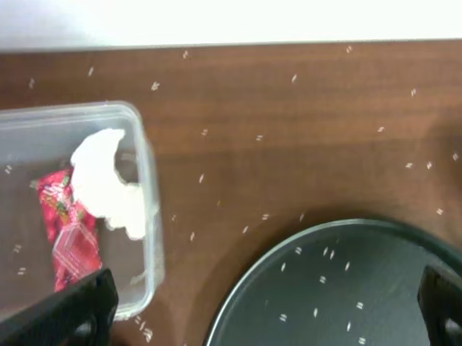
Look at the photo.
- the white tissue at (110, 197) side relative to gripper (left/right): Left
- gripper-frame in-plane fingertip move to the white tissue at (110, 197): Left: 6.8 inches / down: 3.9 inches
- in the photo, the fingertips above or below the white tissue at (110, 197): Below
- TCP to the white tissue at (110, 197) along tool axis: 8.6 inches
